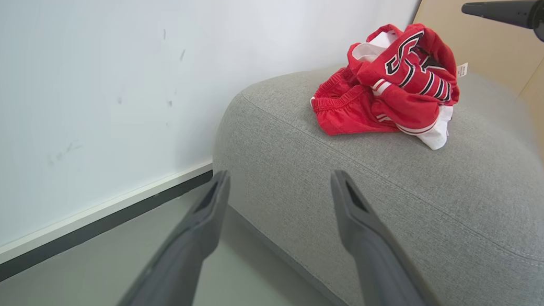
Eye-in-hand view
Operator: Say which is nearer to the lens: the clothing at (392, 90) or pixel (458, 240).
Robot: pixel (458, 240)
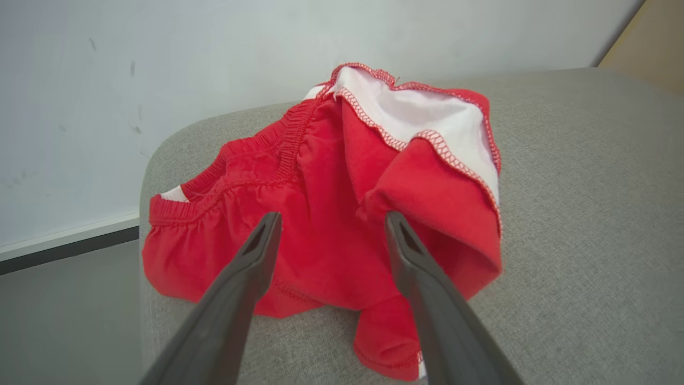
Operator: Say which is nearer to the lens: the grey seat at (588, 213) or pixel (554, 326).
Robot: pixel (554, 326)
